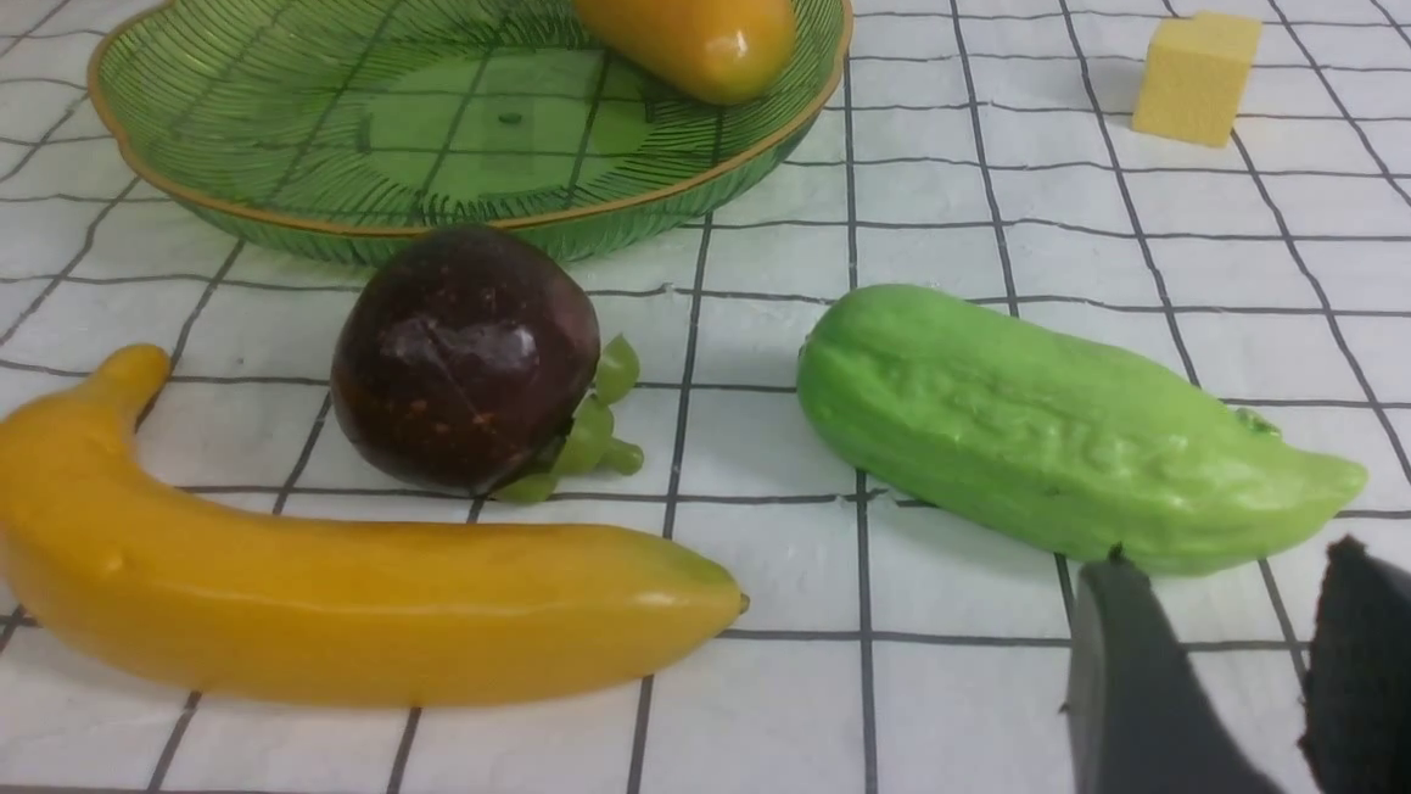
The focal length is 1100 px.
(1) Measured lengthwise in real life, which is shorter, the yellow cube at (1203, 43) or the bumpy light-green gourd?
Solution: yellow cube
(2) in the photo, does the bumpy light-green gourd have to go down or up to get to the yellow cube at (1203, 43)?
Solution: up
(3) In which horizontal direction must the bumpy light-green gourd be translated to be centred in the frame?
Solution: left
